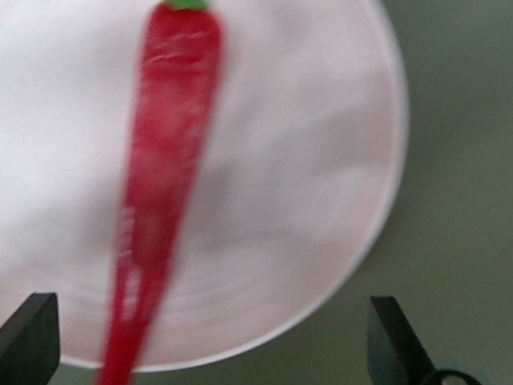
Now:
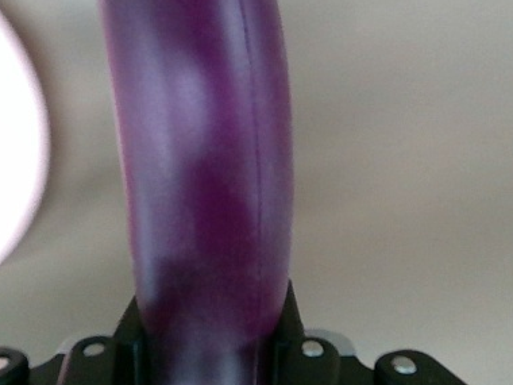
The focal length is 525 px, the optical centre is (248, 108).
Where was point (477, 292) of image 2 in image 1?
out of view
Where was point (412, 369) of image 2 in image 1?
on the gripper
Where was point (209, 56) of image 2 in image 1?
moved
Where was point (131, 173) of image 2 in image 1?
moved
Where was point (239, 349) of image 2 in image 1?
moved
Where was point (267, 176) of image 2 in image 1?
moved
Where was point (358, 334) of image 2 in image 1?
out of view
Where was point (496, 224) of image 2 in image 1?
out of view
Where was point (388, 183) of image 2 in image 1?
out of view
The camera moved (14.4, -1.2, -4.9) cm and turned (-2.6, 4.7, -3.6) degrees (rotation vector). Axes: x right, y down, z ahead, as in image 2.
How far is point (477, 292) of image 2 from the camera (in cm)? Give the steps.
Match in image 1: out of view, so can't triangulate
Depth by eye ≈ 32.6 cm
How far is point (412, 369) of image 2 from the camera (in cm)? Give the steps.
Match in image 1: it moves with the camera, so can't triangulate
Depth by eye ≈ 10.6 cm
